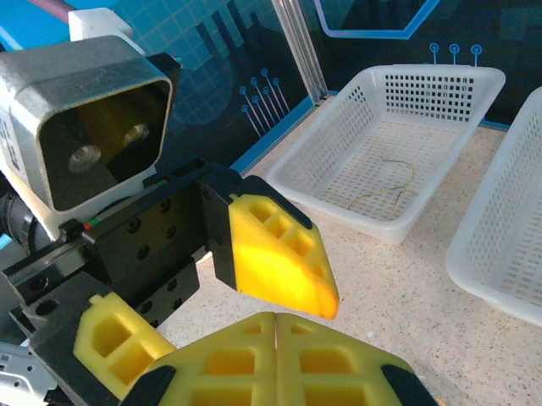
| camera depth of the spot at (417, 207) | 417 mm |
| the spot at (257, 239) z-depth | 147 mm |
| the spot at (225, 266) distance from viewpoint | 176 mm |
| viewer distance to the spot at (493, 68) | 520 mm |
